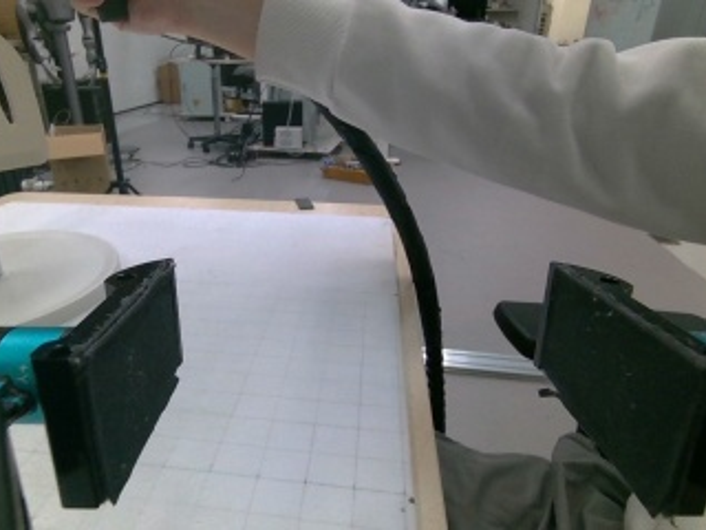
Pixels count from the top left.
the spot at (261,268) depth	0.447 meters.
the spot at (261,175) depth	3.060 meters.
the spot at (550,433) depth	1.221 meters.
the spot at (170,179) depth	2.891 meters.
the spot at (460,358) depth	1.485 meters.
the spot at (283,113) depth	3.454 meters.
